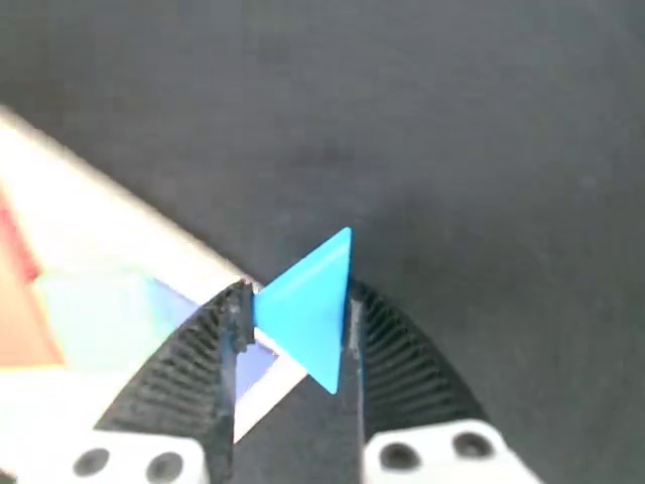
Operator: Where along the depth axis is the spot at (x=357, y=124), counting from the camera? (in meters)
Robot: 0.128 m.
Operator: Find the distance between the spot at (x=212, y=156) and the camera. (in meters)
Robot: 0.133 m.
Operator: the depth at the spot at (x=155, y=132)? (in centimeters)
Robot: 13.0 cm.
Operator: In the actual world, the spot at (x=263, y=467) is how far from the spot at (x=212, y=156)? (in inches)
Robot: 4.9 in.
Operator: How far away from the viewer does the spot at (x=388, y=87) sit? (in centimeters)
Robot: 12.4 cm.
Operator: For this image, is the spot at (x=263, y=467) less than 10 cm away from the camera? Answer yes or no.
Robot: No.
